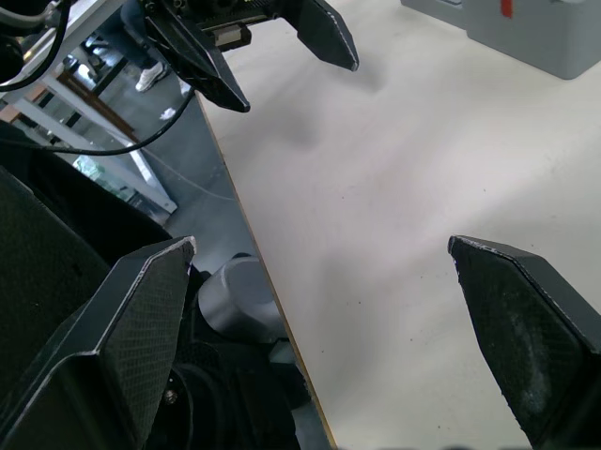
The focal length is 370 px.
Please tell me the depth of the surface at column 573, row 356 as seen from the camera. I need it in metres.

0.059 metres

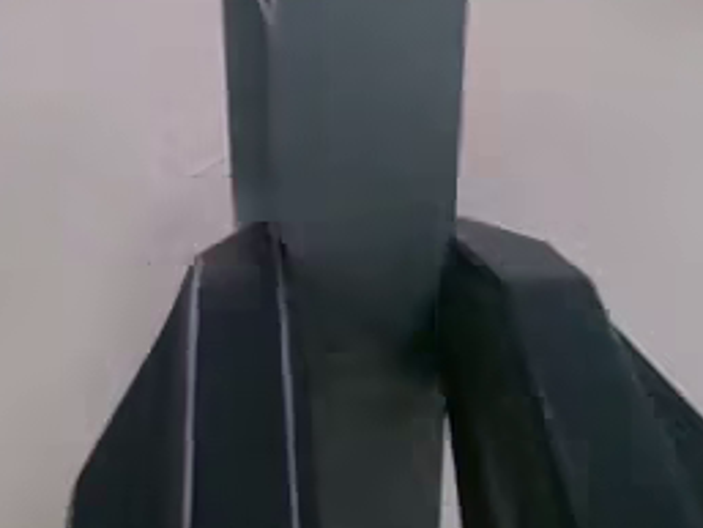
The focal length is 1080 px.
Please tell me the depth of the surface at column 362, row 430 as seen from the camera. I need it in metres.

0.094 metres

